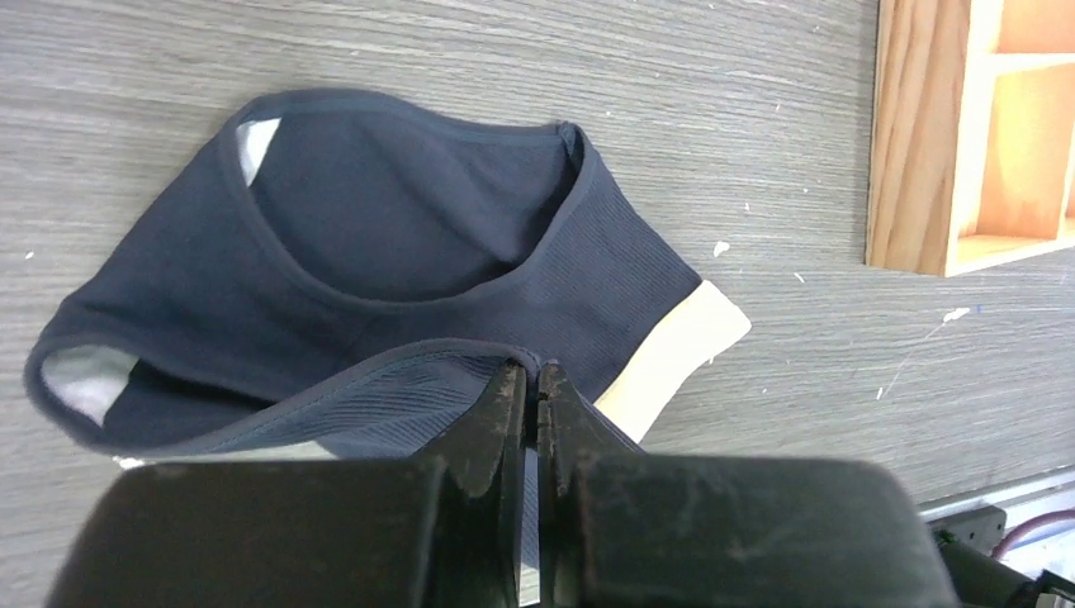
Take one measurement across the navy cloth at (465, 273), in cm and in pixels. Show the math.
Real size ≈ 24.9 cm
Endpoints: (98, 273), (696, 273)
Size in the image = 696 - 98 = 598 px
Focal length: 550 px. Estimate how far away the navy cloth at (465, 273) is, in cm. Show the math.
Distance from the camera = focal length * real size / size in the image = 550 * 24.9 / 598 = 22.9 cm
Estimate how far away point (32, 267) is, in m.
0.18
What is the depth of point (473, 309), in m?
0.24
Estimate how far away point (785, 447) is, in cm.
34.6
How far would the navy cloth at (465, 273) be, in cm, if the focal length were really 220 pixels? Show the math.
Distance from the camera = focal length * real size / size in the image = 220 * 24.9 / 598 = 9.2 cm
